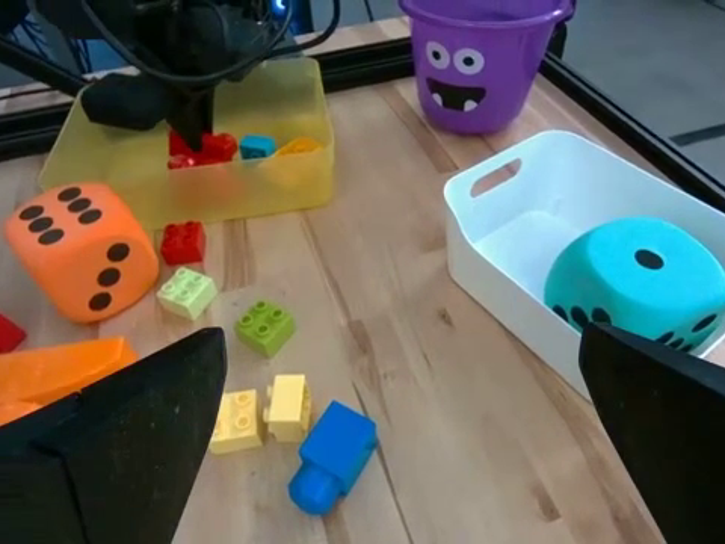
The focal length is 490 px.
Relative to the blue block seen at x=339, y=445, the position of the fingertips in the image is higher.
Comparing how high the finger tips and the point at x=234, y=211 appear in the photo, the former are lower.
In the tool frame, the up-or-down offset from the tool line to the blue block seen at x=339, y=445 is 140 millimetres down.
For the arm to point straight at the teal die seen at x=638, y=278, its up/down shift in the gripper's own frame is 51 millimetres down.
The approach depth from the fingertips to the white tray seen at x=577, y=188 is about 327 millimetres.
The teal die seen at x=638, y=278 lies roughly 232 millimetres from the fingertips.
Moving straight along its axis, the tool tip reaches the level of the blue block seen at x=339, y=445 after 135 millimetres.
